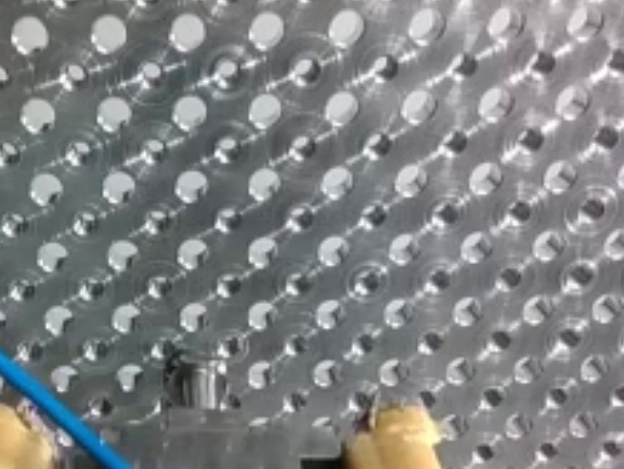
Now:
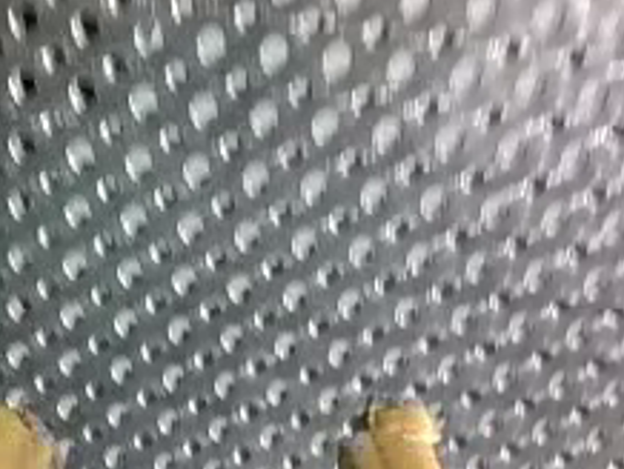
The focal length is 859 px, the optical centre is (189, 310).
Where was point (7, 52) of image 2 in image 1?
out of view
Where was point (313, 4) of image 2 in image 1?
out of view
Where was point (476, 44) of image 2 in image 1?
out of view
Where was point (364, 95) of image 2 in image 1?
out of view
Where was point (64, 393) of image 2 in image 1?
out of view
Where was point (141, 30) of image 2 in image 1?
out of view
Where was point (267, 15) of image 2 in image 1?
out of view
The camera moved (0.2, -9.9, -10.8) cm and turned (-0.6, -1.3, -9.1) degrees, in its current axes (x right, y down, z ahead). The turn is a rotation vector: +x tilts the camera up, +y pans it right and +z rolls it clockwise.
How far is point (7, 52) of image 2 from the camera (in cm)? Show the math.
Same point in image 1: out of view, so can't triangulate
Estimated depth ≈ 27.8 cm
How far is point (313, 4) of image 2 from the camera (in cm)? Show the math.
Same point in image 1: out of view, so can't triangulate
Estimated depth ≈ 26.4 cm
